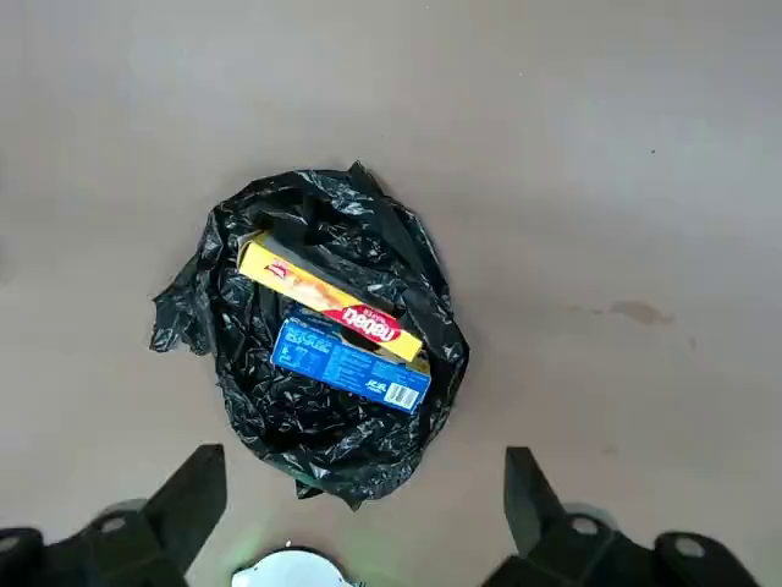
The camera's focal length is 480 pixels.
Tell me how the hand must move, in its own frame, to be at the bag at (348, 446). Left: 0.052 m, down: 0.178 m and forward: 0.395 m.
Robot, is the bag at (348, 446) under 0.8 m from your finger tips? Yes.
